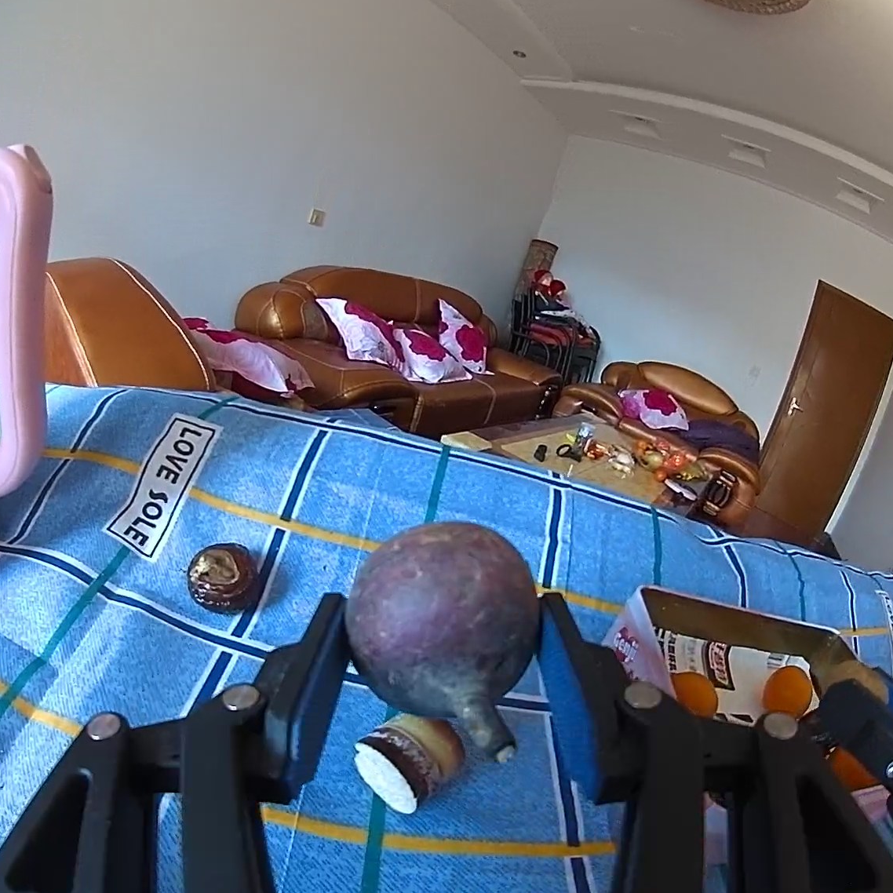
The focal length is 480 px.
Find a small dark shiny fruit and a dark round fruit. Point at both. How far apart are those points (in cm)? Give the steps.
Small dark shiny fruit: pixel (222, 578), depth ~ 20.7 cm
Dark round fruit: pixel (445, 603), depth ~ 9.5 cm
Offset in the image plane ~ 10.6 cm
Depth offset = 20.7 - 9.5 = 11.2 cm
Distance = sqrt(offset in the image plane**2 + depth offset**2) = sqrt(10.6**2 + 11.2**2) = 15.4 cm
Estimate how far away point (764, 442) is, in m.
3.500
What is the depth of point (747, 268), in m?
3.253
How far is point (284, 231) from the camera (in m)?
2.198
